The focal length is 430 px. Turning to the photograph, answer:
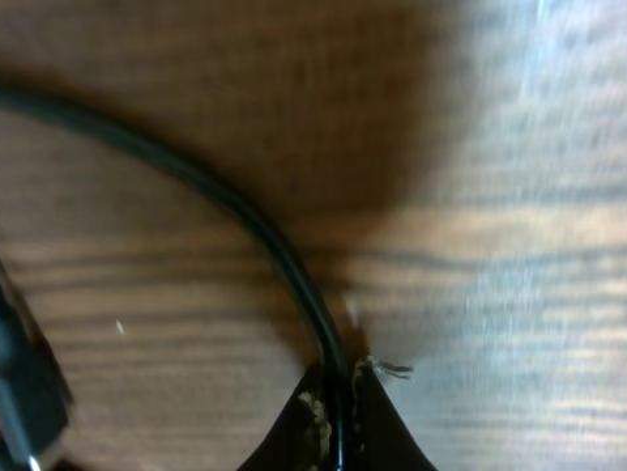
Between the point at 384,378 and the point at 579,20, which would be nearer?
the point at 579,20

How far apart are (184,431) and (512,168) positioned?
9.9cm

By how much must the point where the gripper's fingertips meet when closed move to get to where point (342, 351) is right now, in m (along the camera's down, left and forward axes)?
(-0.010, 0.000, -0.006)

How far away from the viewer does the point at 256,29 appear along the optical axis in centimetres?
6.5

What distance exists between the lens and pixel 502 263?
0.251ft

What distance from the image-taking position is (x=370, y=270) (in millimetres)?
81

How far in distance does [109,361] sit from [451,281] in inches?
3.14

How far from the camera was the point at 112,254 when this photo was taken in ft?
0.29

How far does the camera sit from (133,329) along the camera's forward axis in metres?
0.10

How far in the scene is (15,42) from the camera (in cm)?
7.1

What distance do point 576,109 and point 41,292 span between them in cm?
10.9

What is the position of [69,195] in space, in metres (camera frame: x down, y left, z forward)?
(-0.007, 0.045, 0.083)

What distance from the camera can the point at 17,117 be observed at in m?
0.08

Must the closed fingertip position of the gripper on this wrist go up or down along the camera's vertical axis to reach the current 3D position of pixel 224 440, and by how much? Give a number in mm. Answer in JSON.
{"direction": "down", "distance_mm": 18}

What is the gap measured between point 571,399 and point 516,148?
60 millimetres

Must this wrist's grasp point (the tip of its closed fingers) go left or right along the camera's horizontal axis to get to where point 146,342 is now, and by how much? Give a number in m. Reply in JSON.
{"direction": "left", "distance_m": 0.044}

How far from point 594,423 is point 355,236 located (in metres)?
0.07

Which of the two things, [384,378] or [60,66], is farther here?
[384,378]

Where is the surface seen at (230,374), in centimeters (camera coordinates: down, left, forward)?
(3.2, 1.9, 9.9)

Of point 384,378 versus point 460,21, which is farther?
point 384,378

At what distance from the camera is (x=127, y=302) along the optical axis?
93mm

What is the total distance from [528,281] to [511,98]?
0.04 meters

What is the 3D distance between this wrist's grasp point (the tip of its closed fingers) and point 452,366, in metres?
0.03

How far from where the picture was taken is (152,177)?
7.9cm

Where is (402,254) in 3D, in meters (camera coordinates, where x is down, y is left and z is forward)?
(0.004, -0.017, 0.079)
